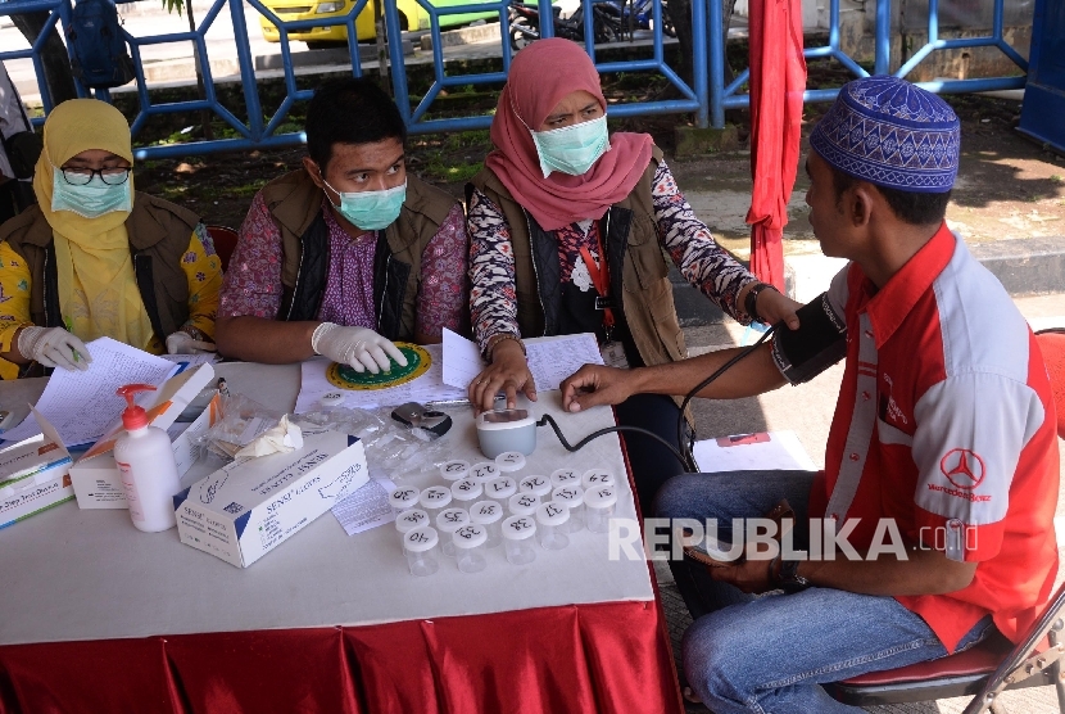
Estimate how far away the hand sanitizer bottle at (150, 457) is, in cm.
152.1
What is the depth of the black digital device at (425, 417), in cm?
182.6
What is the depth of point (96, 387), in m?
2.045
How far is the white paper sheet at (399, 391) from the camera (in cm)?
199.6
